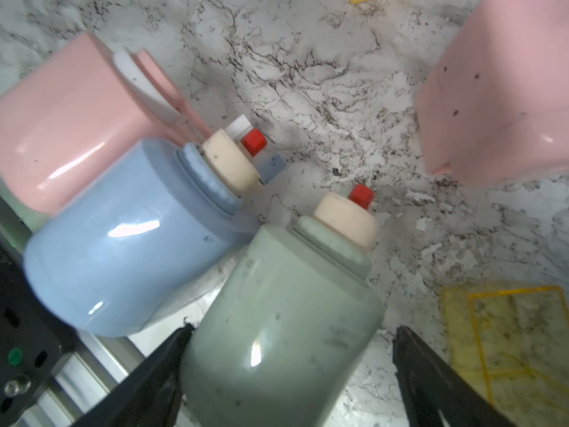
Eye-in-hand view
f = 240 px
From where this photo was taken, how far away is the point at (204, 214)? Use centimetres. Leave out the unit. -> 8.6
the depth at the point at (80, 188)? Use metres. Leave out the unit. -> 0.102
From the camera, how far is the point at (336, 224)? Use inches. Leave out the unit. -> 3.3
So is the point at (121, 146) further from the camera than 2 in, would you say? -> Yes.
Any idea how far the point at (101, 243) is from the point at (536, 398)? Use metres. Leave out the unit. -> 0.228
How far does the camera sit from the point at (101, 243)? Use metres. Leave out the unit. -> 0.081
